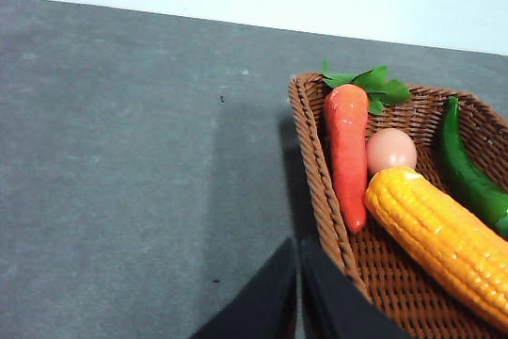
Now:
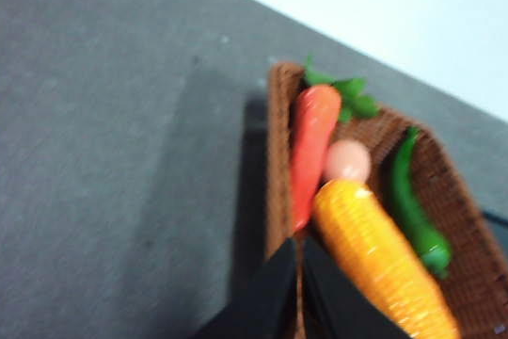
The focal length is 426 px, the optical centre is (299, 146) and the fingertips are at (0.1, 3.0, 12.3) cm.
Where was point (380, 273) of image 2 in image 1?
[455, 249]
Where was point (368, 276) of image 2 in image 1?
[444, 255]
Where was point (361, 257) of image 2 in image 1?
[430, 239]
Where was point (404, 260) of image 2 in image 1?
[475, 232]
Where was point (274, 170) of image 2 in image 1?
[313, 178]
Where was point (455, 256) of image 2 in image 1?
out of view
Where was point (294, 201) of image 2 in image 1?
[344, 202]
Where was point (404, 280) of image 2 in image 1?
[480, 252]
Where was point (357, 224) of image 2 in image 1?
[415, 208]
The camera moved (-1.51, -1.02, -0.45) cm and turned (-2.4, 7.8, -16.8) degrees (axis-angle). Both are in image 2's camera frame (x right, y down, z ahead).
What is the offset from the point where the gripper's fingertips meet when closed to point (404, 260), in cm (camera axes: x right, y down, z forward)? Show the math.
In image 1: (475, 232)
Lens distortion: small
Corrected for the turn = (475, 232) rotated by (2.4, -7.8, 16.8) degrees = (382, 247)
Disparity in x = 382 - 404 = -22 px
Pixels from centre = 382 - 299 = 83 px
Depth = (focal length × move right - pixels from centre × move ahead) / disparity = (426 × (-1.51) - 83 × (-0.45)) / (-22) = (-643.26 - (-37.35)) / (-22) = -605.91 / (-22) = 27.5 cm
Right of the camera = (x - centre x) × depth / focal length = (404 - 299) × 27.5 / 426 = 6.8 cm
Down from the camera = (y - centre y) × depth / focal length = (260 - 146) × 27.5 / 426 = 7.4 cm
From the fingertips = (right, down, depth) - fingertips = (6.8, 7.4, 27.5) - (0.1, 3.0, 12.3) = (6.7, 4.4, 15.2) cm
Would closing now pinch that exact spot? no
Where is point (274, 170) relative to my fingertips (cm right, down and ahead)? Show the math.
In image 1: (313, 178)
Lens distortion: small
Corrected for the turn = (313, 178) rotated by (2.4, -7.8, 16.8) degrees = (248, 155)
Disparity in x = 248 - 274 = -26 px
Pixels from centre = 248 - 299 = -51 px
Depth = (focal length × move right - pixels from centre × move ahead) / disparity = (426 × (-1.51) - (-51) × (-0.45)) / (-26) = (-643.26 - 22.95) / (-26) = -666.21 / (-26) = 25.6 cm
Right of the camera = (x - centre x) × depth / focal length = (274 - 299) × 25.6 / 426 = -1.5 cm
Down from the camera = (y - centre y) × depth / focal length = (170 - 146) × 25.6 / 426 = 1.4 cm
From the fingertips = (right, down, depth) - fingertips = (-1.5, 1.4, 25.6) - (0.1, 3.0, 12.3) = (-1.6, -1.6, 13.3) cm
Would closing now pinch that exact spot? no
